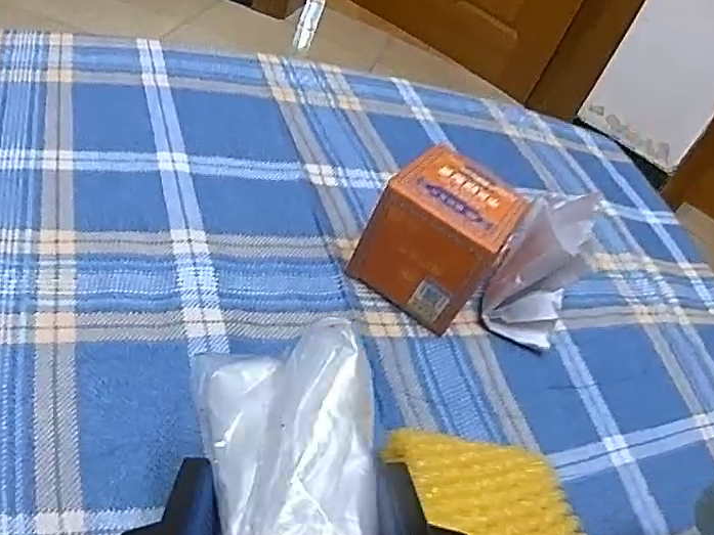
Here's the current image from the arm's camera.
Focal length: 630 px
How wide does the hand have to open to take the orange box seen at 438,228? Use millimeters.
Around 45 millimeters

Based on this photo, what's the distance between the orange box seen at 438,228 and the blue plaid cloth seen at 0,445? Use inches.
Around 6.0 inches

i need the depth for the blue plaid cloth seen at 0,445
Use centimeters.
Around 15.4 centimeters

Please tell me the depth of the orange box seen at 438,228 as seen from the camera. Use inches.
Around 8.1 inches

